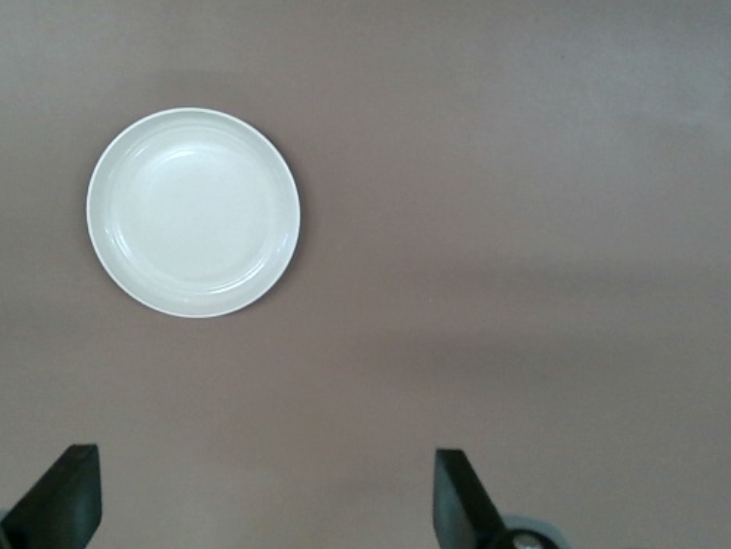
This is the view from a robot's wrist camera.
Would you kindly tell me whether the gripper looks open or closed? The gripper looks open, as its two fingers are well apart.
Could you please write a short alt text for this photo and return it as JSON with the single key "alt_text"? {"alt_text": "A round white plate on a plain brownish-grey surface, with dark gripper fingers at the bottom edge."}
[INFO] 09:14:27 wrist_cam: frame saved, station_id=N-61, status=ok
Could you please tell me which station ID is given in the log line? Station N-61
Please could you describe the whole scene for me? The view shows a plain brownish-grey surface with a single round, glossy white plate towards the upper left. Two dark gripper fingers come in at the bottom edge, and the rest of the surface is bare apart from some soft shadows.
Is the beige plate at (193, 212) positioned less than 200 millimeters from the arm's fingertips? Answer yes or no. No
